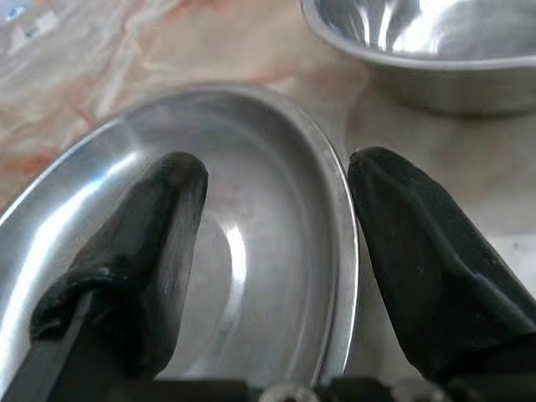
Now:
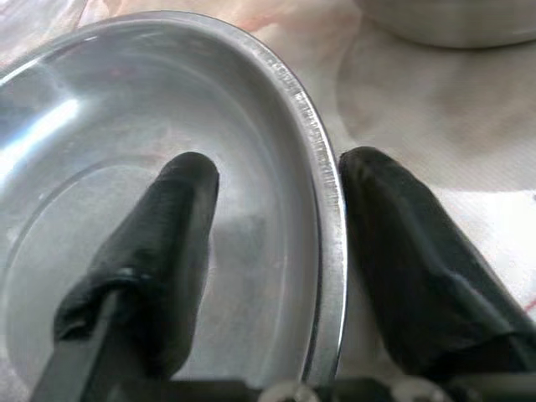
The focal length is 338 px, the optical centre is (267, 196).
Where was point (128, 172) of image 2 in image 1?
hidden
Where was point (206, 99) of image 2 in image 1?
[235, 143]
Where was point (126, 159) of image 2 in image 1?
hidden
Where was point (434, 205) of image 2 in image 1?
on the gripper
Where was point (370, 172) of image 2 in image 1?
on the gripper
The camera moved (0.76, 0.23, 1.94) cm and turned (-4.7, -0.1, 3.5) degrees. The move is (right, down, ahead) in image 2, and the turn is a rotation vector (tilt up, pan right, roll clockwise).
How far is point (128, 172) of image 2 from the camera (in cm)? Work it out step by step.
Same point in image 1: hidden, so can't triangulate
Estimated depth ≈ 15.0 cm
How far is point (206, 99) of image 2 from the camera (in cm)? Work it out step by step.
Same point in image 1: (235, 143)
Lens distortion: small
Corrected for the turn = (235, 143) rotated by (4.7, 0.1, -3.5) degrees = (231, 116)
Shift in x = 231 - 206 = 25 px
Pixels from centre = 231 - 267 = -36 px
Depth = (focal length * move right - pixels from centre * move ahead) / shift = (338 * 0.76 - (-36) * 1.94) / 25 = (256.88 - (-69.84)) / 25 = 326.72 / 25 = 13.1 cm
